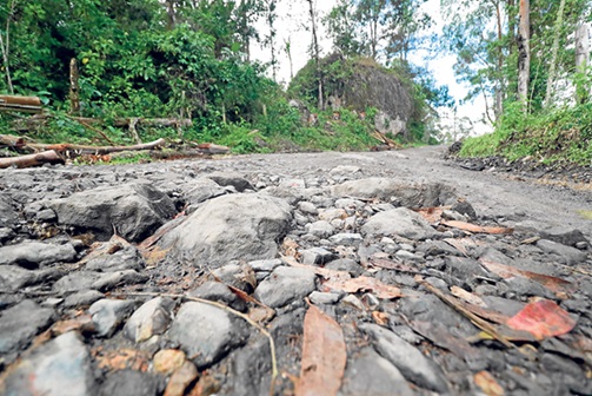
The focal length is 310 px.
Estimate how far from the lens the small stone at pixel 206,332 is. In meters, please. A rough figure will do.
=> 0.38 m
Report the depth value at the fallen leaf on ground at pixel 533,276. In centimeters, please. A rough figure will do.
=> 50 cm
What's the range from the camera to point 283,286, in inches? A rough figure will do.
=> 18 in
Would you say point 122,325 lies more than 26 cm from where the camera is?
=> yep
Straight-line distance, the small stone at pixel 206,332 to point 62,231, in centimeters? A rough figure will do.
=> 44 cm
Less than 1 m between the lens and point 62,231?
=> yep
